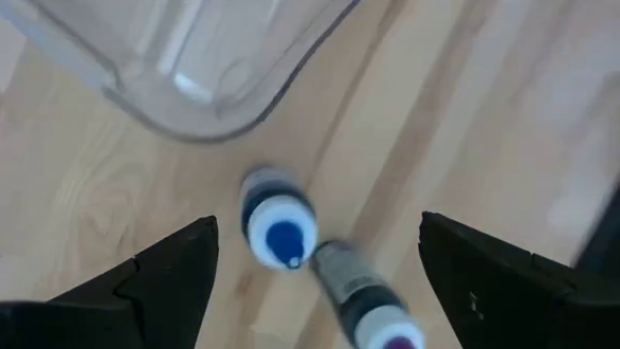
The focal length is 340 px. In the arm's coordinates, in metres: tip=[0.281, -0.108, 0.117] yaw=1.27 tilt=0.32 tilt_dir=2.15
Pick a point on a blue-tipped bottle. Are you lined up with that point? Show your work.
Blue-tipped bottle: pixel (277, 212)
Going straight down, the gripper lands at: (289, 199)
Error right in the image ~ -0.006 m
Error up in the image ~ -0.004 m
Image right, in the arm's axes = (cos(yaw), sin(yaw)) = (cos(1.27), sin(1.27)) = (0.296, 0.955)
Image up, in the arm's axes = (-sin(yaw), cos(yaw)) = (-0.955, 0.296)
Move = error right * image right + error up * image up = -0.006 * (0.296, 0.955) + (-0.004) * (-0.955, 0.296) = (0.002, -0.007) m
Goal = tip + move = (0.281, -0.108) + (0.002, -0.007) = (0.283, -0.115) m
Length of the move = sqrt(0.002**2 + (-0.007)**2) = 0.007 m
Lined up (within 0.02 m)? 0.007 < 0.02, so yes
